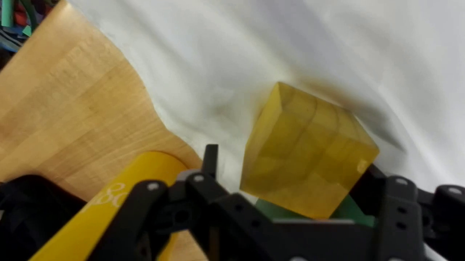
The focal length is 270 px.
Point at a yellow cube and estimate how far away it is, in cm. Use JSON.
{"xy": [309, 148], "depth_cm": 12.1}
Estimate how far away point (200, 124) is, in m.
0.191
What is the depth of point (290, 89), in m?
0.151
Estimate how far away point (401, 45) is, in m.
0.137
